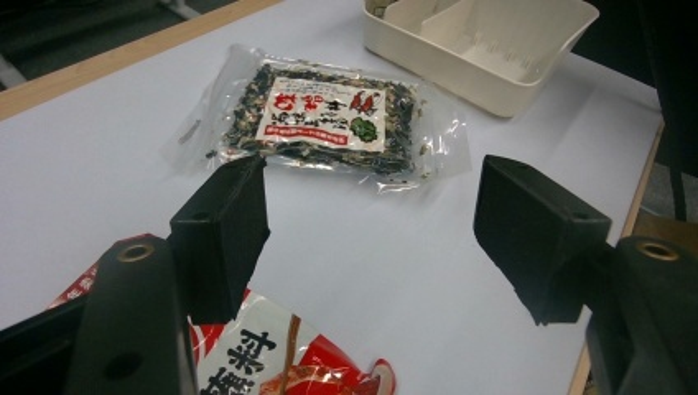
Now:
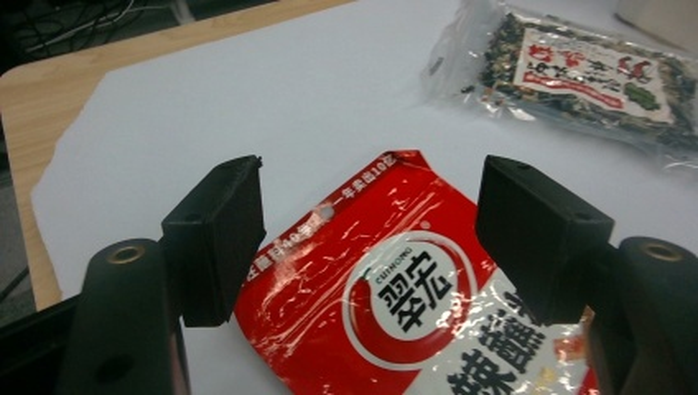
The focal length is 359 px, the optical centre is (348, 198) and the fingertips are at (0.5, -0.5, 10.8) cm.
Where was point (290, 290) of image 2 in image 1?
out of view
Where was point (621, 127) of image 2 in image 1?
[343, 163]
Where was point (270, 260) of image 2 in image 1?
out of view
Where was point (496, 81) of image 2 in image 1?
[241, 139]
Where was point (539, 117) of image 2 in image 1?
[279, 166]
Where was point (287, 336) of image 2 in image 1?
out of view
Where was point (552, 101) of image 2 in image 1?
[286, 150]
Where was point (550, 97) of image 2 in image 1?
[285, 147]
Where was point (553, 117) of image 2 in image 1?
[290, 164]
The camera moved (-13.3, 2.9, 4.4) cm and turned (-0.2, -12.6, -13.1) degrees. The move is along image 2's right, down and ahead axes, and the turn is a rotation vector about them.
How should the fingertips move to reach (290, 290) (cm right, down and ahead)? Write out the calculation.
Same point in image 1: out of view, so can't triangulate
Depth: about 18.6 cm
Right of the camera = (x - centre x) * depth / focal length = (290 - 348) * 18.6 / 359 = -3.0 cm
Down from the camera = (y - centre y) * depth / focal length = (290 - 198) * 18.6 / 359 = 4.8 cm
Offset = (right, down, depth) - fingertips = (-3.0, 4.8, 18.6) - (0.5, -0.5, 10.8) = (-3.5, 5.3, 7.8) cm
Is that point where the fingertips would close? no
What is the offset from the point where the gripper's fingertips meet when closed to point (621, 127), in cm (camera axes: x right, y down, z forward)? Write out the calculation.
Same point in image 1: (343, 163)
Lens distortion: small
Corrected for the turn = (343, 163) rotated by (0.2, 12.6, 13.1) degrees = (431, 170)
Disparity in x = 431 - 621 = -190 px
Pixels from centre = 431 - 348 = 83 px
Depth = (focal length * move right - pixels from centre * move ahead) / disparity = (359 * (-13.3) - 83 * 4.4) / (-190) = (-4774.7 - 365.2) / (-190) = -5139.9 / (-190) = 27.1 cm
Right of the camera: about 20.8 cm
Down from the camera: about -5.4 cm
Offset = (right, down, depth) - fingertips = (20.8, -5.4, 27.1) - (0.5, -0.5, 10.8) = (20.3, -4.9, 16.3) cm
Is that point where the fingertips would close? no
